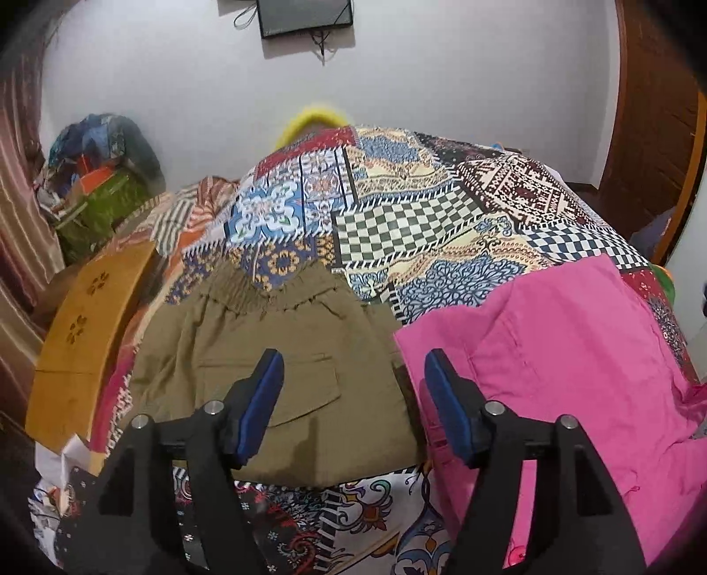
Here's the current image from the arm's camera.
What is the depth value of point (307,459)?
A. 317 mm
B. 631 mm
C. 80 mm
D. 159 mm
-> D
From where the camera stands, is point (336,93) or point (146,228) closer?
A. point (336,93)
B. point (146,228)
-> B
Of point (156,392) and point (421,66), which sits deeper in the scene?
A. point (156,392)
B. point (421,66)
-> B
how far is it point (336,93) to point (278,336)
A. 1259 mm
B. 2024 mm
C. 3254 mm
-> A
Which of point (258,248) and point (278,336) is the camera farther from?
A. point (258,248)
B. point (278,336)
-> A
